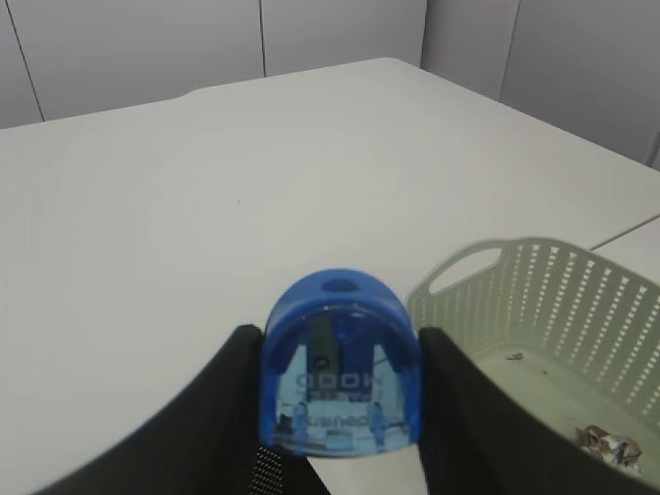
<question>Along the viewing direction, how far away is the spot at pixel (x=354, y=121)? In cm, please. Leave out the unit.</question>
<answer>73.5</answer>
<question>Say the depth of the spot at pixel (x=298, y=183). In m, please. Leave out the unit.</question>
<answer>0.586</answer>
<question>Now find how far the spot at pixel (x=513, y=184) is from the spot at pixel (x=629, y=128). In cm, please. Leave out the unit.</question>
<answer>25.0</answer>
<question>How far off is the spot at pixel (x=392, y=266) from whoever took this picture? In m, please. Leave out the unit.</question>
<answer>0.463</answer>
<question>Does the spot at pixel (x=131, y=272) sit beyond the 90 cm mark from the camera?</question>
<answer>No</answer>
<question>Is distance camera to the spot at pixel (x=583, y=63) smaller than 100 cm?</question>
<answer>Yes</answer>
